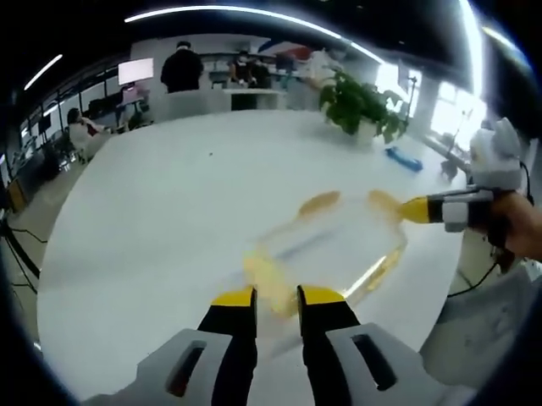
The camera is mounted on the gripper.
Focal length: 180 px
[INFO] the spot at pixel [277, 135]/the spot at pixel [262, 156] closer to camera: spot at pixel [262, 156]
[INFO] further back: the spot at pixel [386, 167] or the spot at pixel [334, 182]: spot at pixel [386, 167]
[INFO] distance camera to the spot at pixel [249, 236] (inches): 11
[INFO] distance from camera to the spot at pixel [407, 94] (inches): 58
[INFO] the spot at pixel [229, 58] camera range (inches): 120
